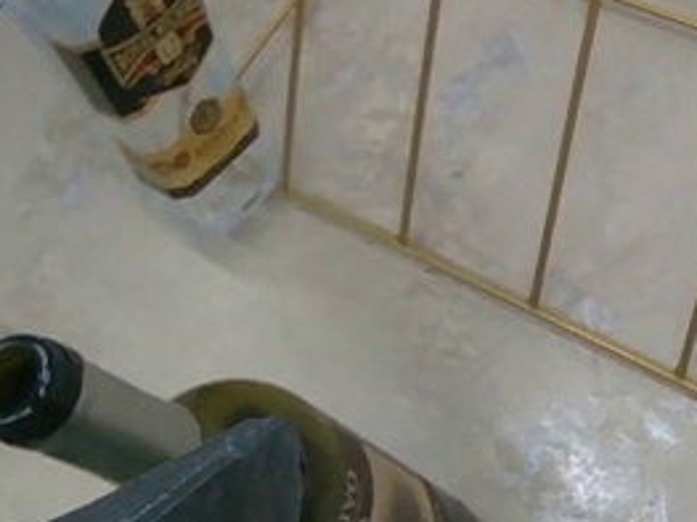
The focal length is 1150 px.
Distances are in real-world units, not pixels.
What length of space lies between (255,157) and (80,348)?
151 mm

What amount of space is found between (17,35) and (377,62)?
0.272 metres

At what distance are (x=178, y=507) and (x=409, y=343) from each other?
19.85 inches

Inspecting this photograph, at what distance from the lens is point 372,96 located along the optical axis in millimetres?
697

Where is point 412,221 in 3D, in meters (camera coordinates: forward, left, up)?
(0.647, -0.037, 0.022)

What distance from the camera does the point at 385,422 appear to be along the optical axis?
604 mm

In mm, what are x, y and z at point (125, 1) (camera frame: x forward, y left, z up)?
(547, 93, 114)

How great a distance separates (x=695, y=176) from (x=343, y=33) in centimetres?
24.8

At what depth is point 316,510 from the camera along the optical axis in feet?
1.321

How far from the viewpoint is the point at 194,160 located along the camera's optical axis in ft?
2.030

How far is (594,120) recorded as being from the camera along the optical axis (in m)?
0.625

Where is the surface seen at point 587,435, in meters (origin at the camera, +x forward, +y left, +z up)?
(0.553, -0.116, -0.085)

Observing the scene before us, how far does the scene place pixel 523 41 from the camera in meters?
0.668

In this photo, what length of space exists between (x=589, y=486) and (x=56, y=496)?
29.7 centimetres

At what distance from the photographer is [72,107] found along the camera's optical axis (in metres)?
0.793

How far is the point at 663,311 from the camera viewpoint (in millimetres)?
562

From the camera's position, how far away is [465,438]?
1.905 feet
